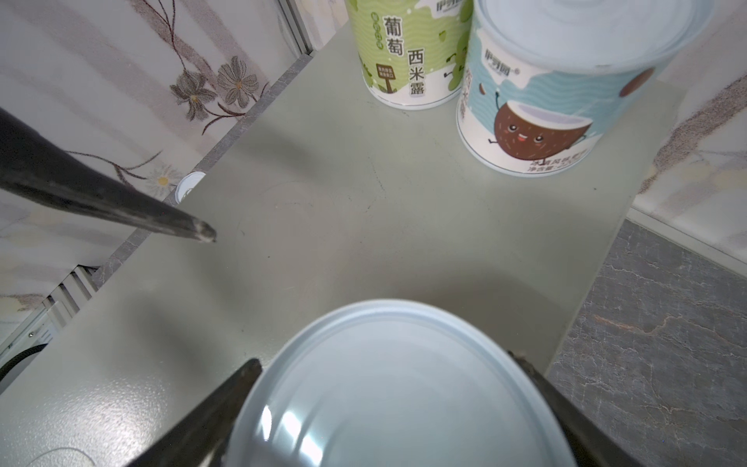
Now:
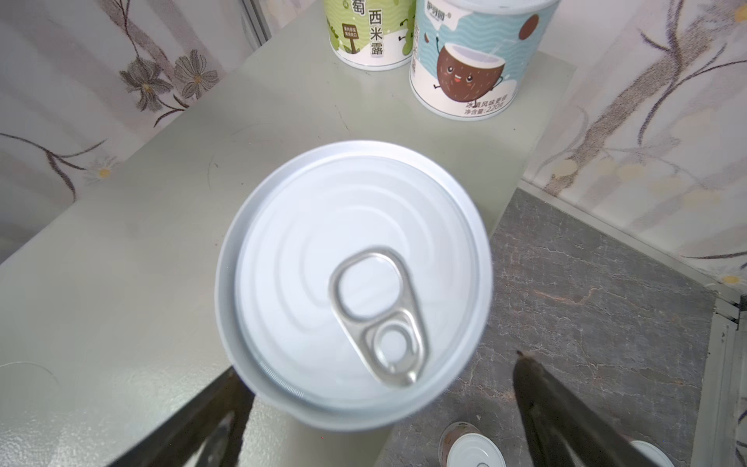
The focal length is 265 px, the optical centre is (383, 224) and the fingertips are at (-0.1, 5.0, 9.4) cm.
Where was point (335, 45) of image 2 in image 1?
[369, 82]
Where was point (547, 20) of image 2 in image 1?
[662, 65]
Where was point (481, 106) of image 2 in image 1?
[552, 163]
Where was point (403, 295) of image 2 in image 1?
out of view
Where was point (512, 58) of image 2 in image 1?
[603, 116]
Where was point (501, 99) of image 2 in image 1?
[579, 154]
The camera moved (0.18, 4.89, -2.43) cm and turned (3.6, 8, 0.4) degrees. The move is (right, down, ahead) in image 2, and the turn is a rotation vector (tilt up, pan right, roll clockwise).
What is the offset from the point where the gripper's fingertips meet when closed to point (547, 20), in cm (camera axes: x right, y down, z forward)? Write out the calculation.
Same point in image 1: (662, 65)
Lens distortion: small
With the camera's turn undone = (662, 65) rotated by (-3.6, -8, -0.4) degrees = (586, 102)
Disparity in y = 102 − 20 = 82 px
Pixels from centre = 102 − 224 = -122 px
Depth = (focal length × move down − pixels from centre × move ahead) / disparity = (265 × 4.89 − (-122) × (-2.43)) / 82 = (1295.85 − 296.46) / 82 = 999.39 / 82 = 12.2 cm
Right of the camera ≈ 7.6 cm
Down from the camera ≈ -8.9 cm
From the fingertips = (right, down, depth) − fingertips = (7.6, -8.9, 12.2) − (-0.1, 5.0, 9.4) = (7.7, -13.9, 2.8) cm
Between the fingers? no
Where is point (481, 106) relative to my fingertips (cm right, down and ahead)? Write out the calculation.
Same point in image 1: (552, 163)
Lens distortion: small
With the camera's turn undone = (552, 163) rotated by (-3.6, -8, -0.4) degrees = (502, 183)
Disparity in y = 183 − 106 = 77 px
Pixels from centre = 183 − 224 = -41 px
Depth = (focal length × move down − pixels from centre × move ahead) / disparity = (265 × 4.89 − (-41) × (-2.43)) / 77 = (1295.85 − 99.63) / 77 = 1196.22 / 77 = 15.5 cm
Right of the camera ≈ 5.8 cm
Down from the camera ≈ -6.5 cm
From the fingertips = (right, down, depth) − fingertips = (5.8, -6.5, 15.5) − (-0.1, 5.0, 9.4) = (5.9, -11.5, 6.1) cm
Between the fingers? no
